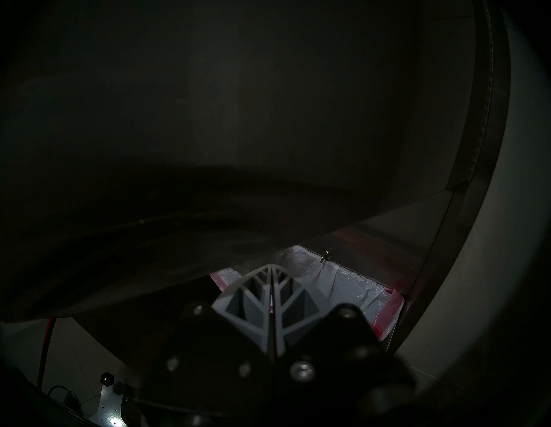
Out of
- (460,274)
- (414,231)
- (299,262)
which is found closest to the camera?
(460,274)

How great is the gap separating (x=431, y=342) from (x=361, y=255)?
0.216 meters

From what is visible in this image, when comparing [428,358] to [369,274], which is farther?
[369,274]

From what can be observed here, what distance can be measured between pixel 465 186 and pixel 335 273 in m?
0.329

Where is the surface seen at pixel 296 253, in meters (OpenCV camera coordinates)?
(0.064, 0.110, 0.551)

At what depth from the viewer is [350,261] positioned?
480mm

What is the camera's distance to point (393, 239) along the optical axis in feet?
1.320

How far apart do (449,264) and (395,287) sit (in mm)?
166

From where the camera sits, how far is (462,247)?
0.255 metres

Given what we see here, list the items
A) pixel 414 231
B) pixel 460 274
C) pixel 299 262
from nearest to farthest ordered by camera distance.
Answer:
pixel 460 274
pixel 414 231
pixel 299 262

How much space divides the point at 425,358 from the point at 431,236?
23.9 centimetres

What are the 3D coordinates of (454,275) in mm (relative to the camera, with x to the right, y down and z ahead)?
(272, 95, 271)

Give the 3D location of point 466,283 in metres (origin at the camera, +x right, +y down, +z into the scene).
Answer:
(0.289, 0.107, 0.259)

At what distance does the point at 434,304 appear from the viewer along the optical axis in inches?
11.87

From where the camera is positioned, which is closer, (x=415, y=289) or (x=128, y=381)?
(x=415, y=289)

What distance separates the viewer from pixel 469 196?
0.761 feet

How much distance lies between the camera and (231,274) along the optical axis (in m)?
0.454

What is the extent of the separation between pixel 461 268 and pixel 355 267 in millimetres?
235

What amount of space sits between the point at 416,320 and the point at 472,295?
111 mm

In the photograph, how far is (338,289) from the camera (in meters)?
0.491

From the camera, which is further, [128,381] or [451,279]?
[128,381]

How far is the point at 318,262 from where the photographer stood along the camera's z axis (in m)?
0.521

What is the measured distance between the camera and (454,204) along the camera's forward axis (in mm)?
294
